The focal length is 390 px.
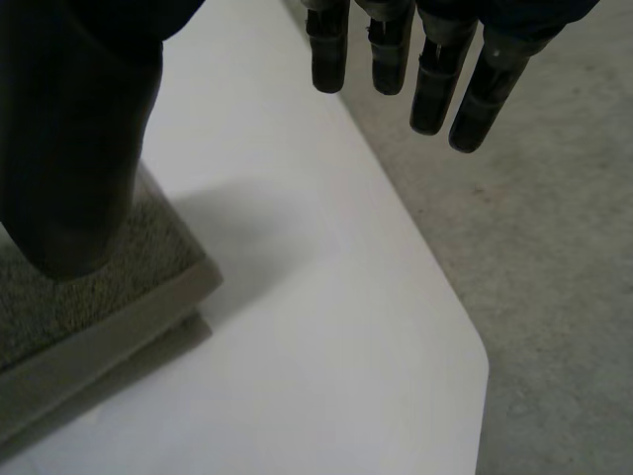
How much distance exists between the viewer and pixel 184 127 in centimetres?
32.6

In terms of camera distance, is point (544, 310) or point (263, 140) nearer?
point (263, 140)

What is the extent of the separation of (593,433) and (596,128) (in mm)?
450

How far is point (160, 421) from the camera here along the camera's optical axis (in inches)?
8.65

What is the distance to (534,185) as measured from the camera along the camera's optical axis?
0.528 meters

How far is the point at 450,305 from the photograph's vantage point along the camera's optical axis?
580mm

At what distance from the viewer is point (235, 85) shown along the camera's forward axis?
40.9cm

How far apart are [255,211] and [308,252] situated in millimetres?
65

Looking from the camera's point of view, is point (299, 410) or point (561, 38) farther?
point (561, 38)

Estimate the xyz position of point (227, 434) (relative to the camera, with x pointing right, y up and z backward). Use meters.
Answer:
(-0.053, -0.126, -0.244)

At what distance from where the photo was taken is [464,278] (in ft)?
1.993

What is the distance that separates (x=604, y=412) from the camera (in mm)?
566

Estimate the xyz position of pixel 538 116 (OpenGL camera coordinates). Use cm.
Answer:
(29.3, 15.4, -50.3)

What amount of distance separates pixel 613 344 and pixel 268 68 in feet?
1.957

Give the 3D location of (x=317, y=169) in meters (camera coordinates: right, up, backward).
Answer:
(0.006, 0.076, -0.462)

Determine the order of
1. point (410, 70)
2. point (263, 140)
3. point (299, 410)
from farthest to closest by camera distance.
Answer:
point (410, 70) > point (263, 140) > point (299, 410)

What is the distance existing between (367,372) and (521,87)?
41.3 cm

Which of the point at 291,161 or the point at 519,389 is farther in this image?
the point at 519,389

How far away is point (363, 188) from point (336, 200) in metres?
0.083

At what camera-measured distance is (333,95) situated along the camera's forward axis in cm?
60.3

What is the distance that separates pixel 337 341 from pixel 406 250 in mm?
233

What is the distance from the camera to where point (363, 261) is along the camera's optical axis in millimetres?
440

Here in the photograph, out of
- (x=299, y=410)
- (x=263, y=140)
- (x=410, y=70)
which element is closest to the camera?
(x=299, y=410)
